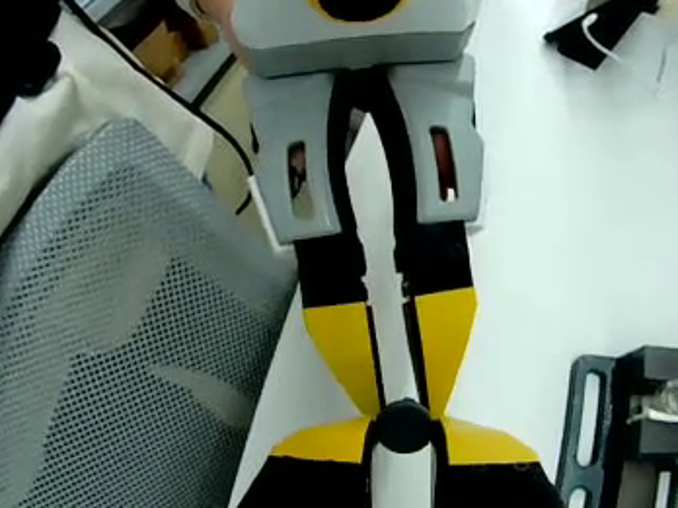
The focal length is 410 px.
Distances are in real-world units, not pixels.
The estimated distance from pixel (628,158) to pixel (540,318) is 0.17 metres.
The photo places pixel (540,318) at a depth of 0.23 metres.
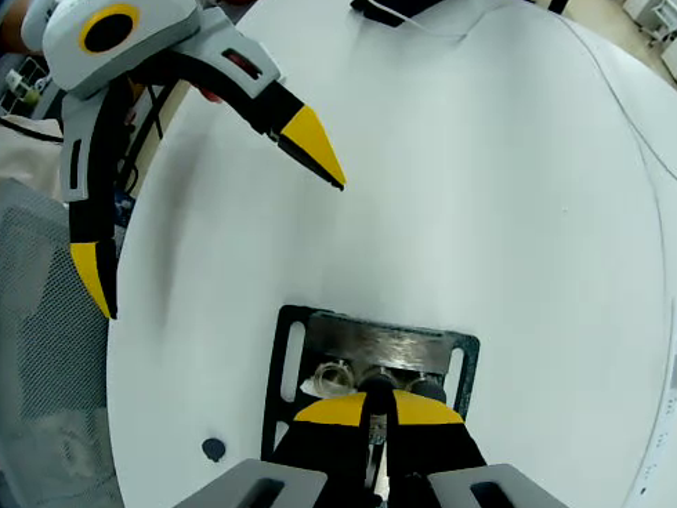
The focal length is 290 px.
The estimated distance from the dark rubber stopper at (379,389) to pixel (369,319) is 0.08 metres.
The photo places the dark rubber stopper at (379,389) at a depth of 0.11 metres.
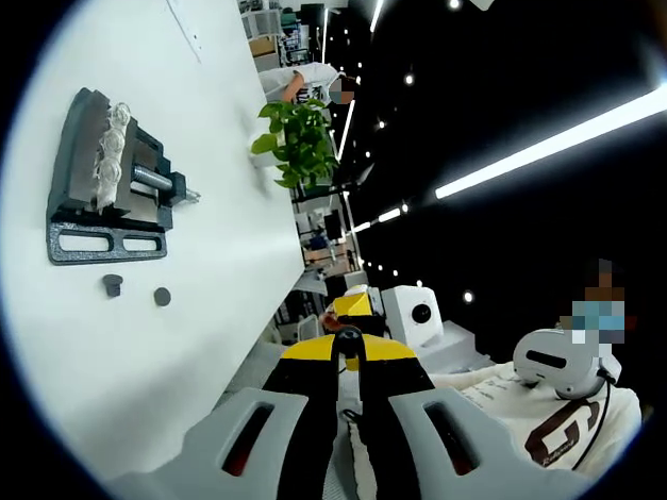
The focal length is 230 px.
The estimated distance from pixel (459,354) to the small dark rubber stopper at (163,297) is 3.58 metres.
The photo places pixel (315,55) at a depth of 4.38 metres.
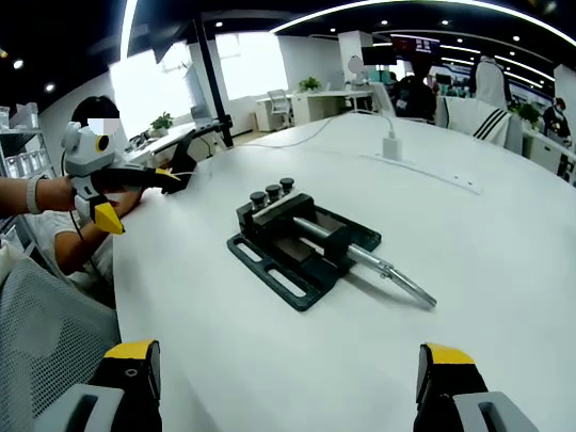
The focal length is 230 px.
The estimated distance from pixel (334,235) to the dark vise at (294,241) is 0.05 metres.
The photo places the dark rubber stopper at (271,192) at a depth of 0.27 metres.
